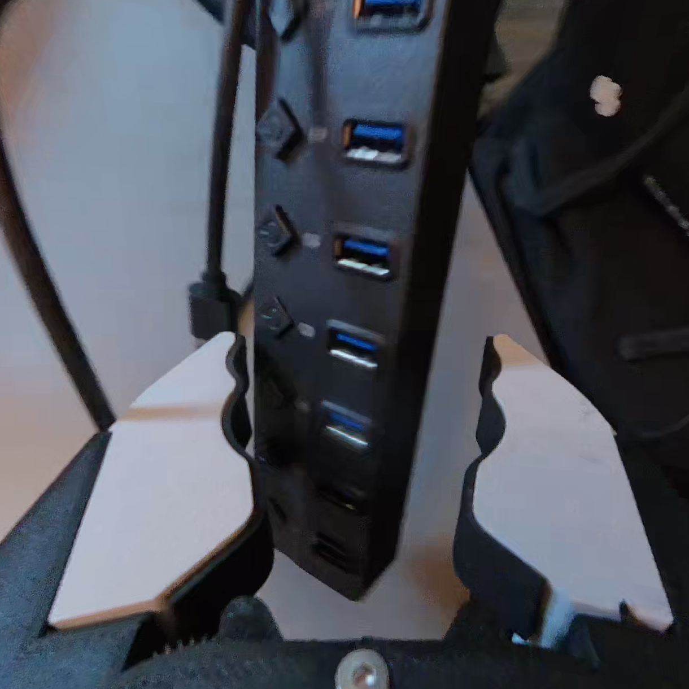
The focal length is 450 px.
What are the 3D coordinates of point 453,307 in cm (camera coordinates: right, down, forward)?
(6.0, -1.9, 24.8)

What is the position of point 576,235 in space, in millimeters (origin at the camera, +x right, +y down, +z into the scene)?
(128, -59, 247)

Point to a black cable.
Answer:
(223,130)

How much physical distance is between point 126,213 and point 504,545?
0.222 meters

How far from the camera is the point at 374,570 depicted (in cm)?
12.4

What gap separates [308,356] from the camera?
0.113 metres

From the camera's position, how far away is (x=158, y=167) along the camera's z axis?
23.6 centimetres

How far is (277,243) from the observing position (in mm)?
108

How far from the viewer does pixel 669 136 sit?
0.213 m

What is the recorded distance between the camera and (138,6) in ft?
0.876

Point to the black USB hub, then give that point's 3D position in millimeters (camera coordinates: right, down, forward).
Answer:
(340, 271), at (-1, -16, 102)

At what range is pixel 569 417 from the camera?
9.1cm

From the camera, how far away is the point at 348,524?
0.119m
